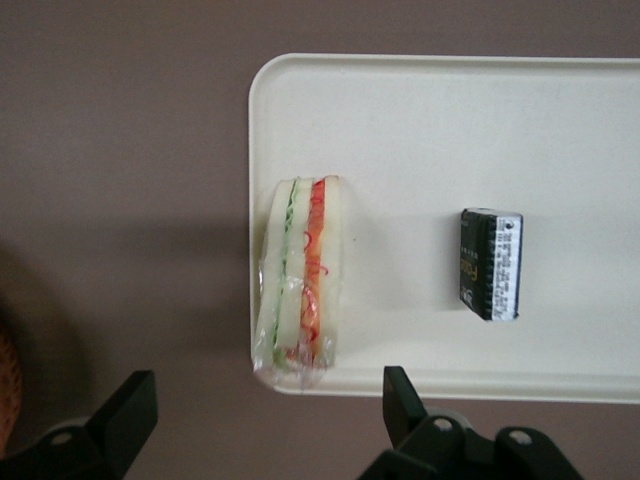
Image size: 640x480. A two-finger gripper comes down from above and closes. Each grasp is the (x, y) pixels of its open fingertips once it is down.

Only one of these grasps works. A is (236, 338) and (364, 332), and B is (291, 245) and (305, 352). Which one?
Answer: A

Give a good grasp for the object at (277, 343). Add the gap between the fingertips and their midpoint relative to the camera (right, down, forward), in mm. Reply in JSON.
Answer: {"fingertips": [[243, 301], [354, 298]], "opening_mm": 70, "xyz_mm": [-15, 35, 245]}

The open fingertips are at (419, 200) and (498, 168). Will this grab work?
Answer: No

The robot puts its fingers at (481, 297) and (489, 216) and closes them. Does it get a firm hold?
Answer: No

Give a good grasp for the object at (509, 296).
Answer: [[446, 272], [524, 241]]

